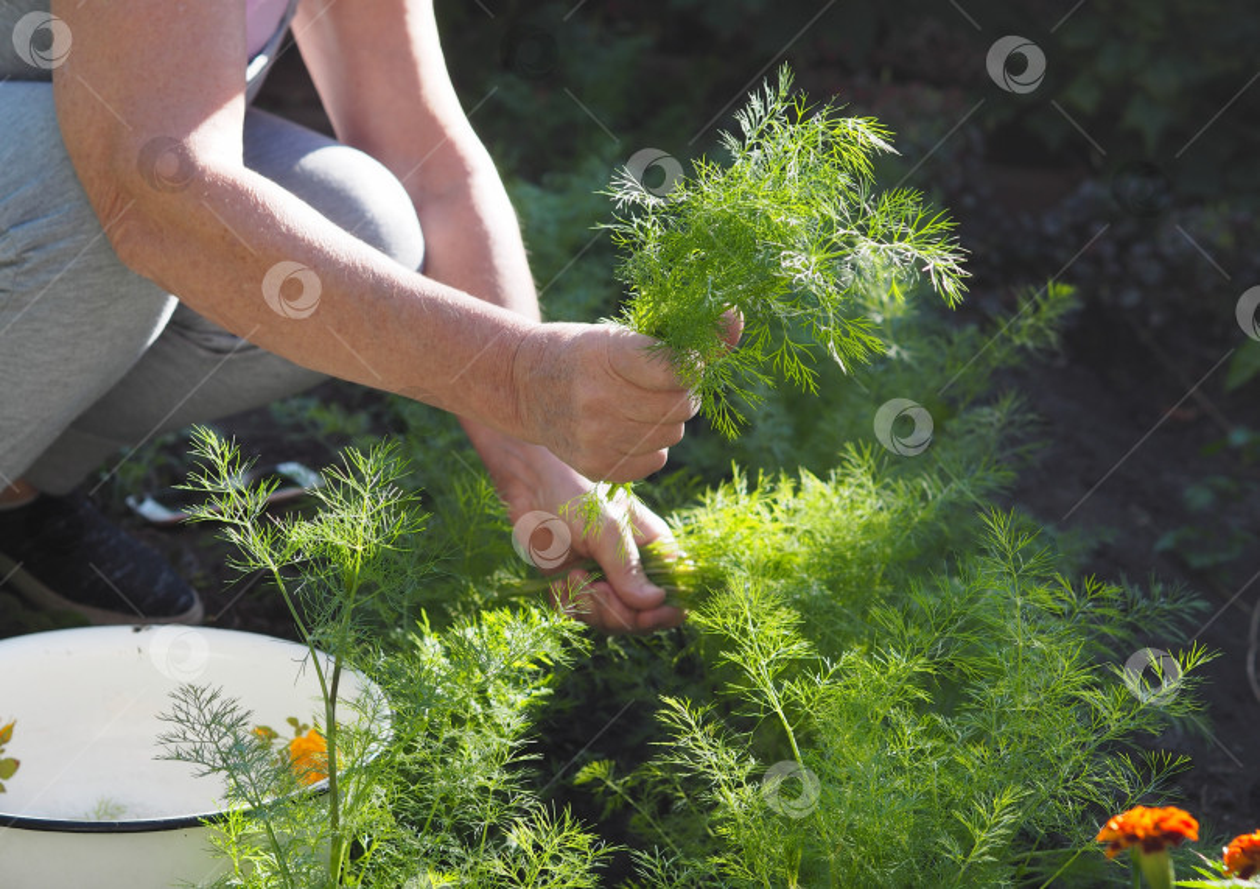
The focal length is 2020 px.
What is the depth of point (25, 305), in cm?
131.7
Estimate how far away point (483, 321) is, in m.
1.17
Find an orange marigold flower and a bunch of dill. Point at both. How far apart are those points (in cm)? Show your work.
Orange marigold flower: pixel (1148, 830), depth ≈ 97.6 cm
Bunch of dill: pixel (773, 251), depth ≈ 110.4 cm
Offset in the image plane ≈ 33.8 cm
Depth offset = 110.4 − 97.6 = 12.8 cm
Distance = √(offset in the image plane² + depth offset²) = √(33.8² + 12.8²) = 36.1 cm
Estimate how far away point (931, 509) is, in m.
1.38
